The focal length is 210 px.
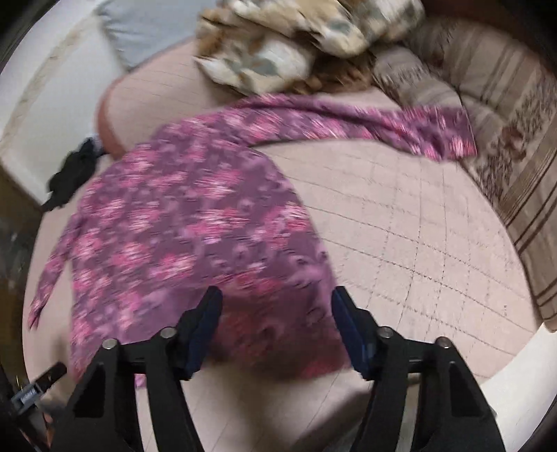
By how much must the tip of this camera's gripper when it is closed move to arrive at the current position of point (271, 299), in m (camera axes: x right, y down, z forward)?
(-0.006, 0.028, 0.063)

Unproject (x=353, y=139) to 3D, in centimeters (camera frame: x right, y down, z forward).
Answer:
(12.3, -14.6, 30.0)

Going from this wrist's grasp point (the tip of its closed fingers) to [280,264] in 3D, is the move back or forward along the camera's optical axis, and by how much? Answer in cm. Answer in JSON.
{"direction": "forward", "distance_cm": 8.2}

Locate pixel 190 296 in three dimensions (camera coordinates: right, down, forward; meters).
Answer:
(-0.090, 0.068, 0.204)

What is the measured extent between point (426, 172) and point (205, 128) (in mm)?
387

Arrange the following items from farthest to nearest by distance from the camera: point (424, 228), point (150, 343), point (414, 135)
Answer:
1. point (414, 135)
2. point (424, 228)
3. point (150, 343)

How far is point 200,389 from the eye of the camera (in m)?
0.179

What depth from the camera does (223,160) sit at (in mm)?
312

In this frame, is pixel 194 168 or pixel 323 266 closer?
pixel 323 266

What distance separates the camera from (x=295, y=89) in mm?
375

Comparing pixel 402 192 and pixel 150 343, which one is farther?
pixel 402 192

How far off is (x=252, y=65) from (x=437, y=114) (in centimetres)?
36.4

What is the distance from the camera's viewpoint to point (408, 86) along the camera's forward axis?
293 millimetres

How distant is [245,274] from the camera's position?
216 mm

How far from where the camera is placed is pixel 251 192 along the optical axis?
0.274 meters

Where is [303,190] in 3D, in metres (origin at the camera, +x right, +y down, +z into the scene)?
(0.036, -0.055, 0.275)

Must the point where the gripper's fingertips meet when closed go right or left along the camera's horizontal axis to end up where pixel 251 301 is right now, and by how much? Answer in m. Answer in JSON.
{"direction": "left", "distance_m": 0.025}

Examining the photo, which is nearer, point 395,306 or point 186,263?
point 395,306

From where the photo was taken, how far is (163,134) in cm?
39.8

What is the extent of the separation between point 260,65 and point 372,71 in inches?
10.46

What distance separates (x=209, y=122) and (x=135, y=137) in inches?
12.98

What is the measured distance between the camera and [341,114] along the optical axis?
0.314m

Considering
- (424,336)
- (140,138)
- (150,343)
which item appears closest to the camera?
(150,343)

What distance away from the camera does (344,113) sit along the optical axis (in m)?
0.309

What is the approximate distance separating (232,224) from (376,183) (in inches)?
7.65

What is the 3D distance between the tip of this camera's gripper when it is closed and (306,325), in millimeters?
76

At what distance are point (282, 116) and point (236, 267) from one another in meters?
0.268
